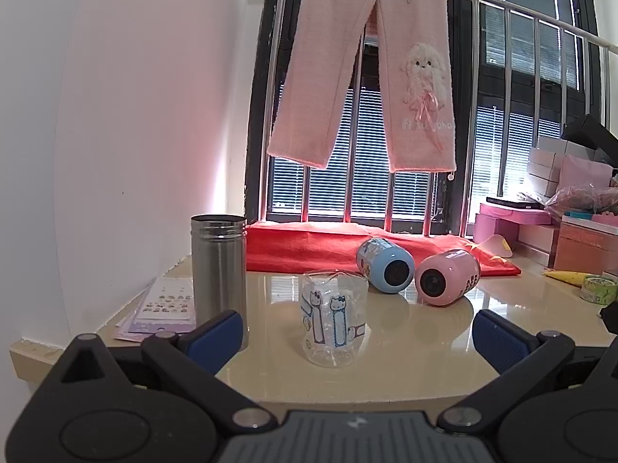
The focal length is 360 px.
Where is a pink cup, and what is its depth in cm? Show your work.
Position in the image: (447, 275)
Edge pixels: (433, 255), (461, 296)
Size in pixels = √((461 - 433)² + (296 - 255)²) = 50 px
True size ≈ 8.0 cm
Depth = focal length × true size / size in pixels = 360 × 8.0 / 50 = 57.6 cm
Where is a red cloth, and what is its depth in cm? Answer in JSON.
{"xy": [288, 247], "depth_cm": 80.0}
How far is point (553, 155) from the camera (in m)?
1.00
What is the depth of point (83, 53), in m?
0.27
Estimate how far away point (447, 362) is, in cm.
38.2
